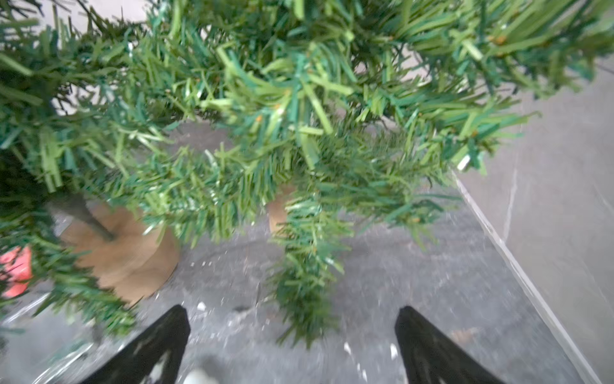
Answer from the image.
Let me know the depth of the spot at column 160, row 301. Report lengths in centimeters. Estimated at 23.7 cm.
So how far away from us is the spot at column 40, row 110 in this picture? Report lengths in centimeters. Approximately 11.3 cm.
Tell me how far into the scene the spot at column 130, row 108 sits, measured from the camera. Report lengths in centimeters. Roughly 12.2 cm.
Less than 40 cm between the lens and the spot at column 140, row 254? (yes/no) yes
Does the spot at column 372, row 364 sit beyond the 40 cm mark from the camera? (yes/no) no
